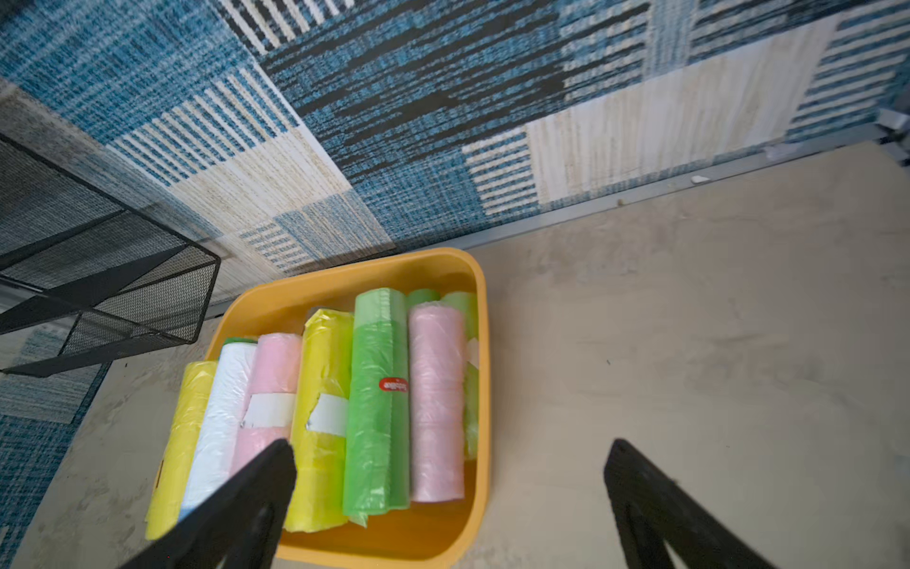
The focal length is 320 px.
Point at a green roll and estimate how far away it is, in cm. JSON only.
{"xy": [380, 394], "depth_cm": 22.8}
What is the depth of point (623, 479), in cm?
8.8
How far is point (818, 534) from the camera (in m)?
0.21
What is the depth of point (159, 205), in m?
0.41
